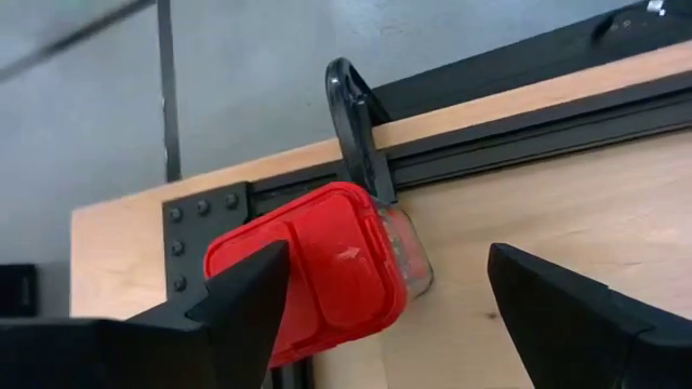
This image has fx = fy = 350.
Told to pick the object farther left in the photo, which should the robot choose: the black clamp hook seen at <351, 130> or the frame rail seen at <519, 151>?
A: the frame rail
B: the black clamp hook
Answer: B
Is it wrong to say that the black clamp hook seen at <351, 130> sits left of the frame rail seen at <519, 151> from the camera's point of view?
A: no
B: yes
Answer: A
